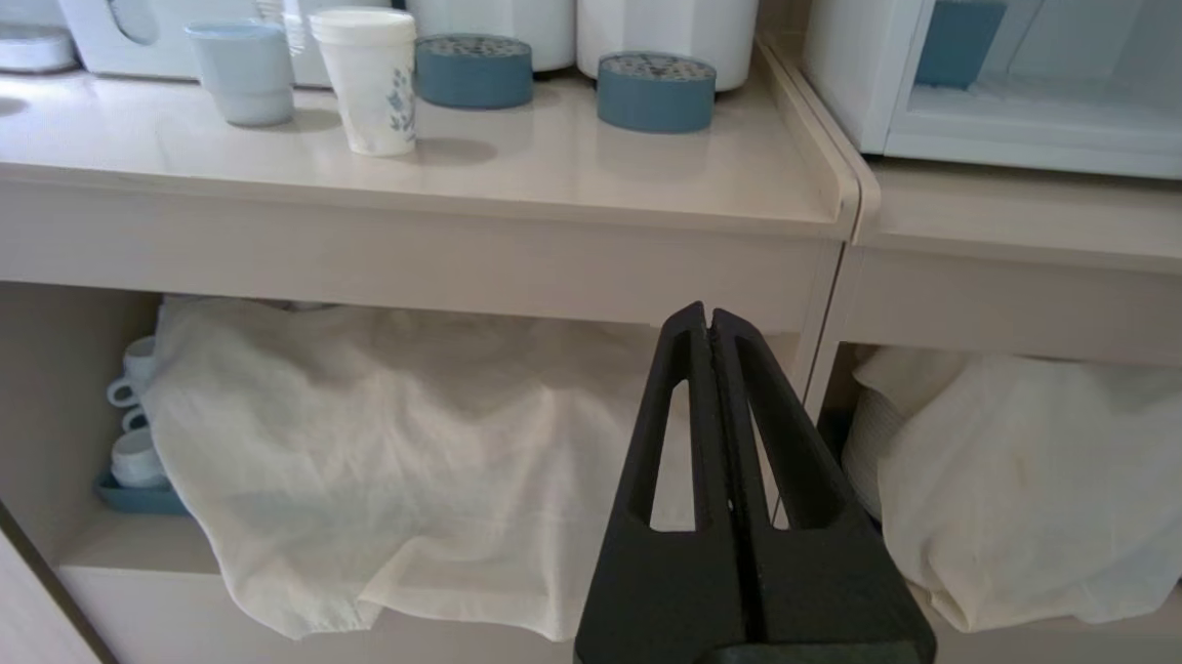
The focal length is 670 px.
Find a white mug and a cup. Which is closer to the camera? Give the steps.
White mug: at (137, 465), depth ≈ 81.6 cm
Cup: at (242, 50), depth ≈ 55.3 cm
Depths: 55.3 < 81.6
Closer: cup
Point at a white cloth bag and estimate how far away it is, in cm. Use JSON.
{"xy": [392, 443], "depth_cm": 76.5}
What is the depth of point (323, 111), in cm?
64.0
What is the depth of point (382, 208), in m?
0.499
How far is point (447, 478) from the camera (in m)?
0.775
